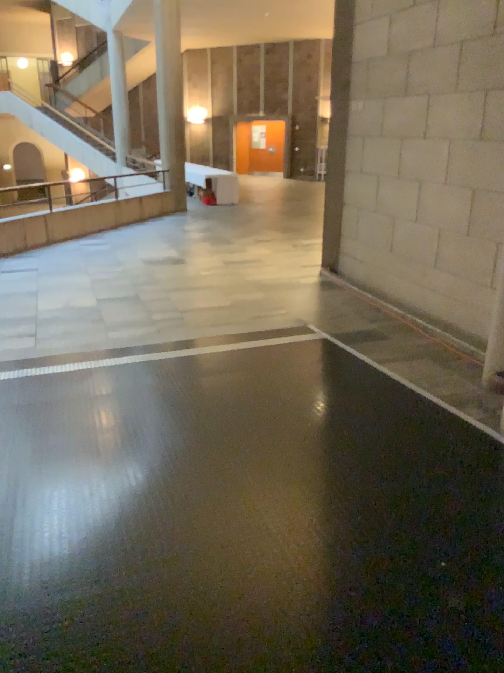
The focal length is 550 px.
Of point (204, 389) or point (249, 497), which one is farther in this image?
point (204, 389)

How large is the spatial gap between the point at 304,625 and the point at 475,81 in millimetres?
4401

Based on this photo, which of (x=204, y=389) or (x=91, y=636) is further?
(x=204, y=389)

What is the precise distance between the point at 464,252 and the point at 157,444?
3.32 metres

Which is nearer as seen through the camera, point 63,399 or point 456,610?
point 456,610

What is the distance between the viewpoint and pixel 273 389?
3.70 metres

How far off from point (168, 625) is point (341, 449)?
4.53 feet

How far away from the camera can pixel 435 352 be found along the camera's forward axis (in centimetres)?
466

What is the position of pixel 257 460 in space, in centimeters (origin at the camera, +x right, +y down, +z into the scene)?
(3, 67, 282)

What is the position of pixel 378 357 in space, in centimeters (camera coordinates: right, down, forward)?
(103, 23, 446)

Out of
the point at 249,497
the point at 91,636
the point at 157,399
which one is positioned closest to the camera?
the point at 91,636

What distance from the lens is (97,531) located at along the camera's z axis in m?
2.29

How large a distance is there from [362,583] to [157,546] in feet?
2.63

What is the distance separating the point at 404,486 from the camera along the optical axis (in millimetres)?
2568

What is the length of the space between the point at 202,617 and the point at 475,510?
4.19ft

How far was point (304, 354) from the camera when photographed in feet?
14.3

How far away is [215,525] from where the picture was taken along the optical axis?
231 centimetres

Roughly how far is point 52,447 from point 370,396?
196 centimetres

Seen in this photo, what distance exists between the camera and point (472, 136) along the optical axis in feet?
15.2

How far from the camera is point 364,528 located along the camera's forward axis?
2.28 metres

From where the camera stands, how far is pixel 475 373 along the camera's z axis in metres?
4.22

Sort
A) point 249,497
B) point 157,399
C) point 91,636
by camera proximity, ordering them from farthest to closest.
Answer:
point 157,399
point 249,497
point 91,636

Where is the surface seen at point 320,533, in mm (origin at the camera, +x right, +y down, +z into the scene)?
(283, 833, 2248)
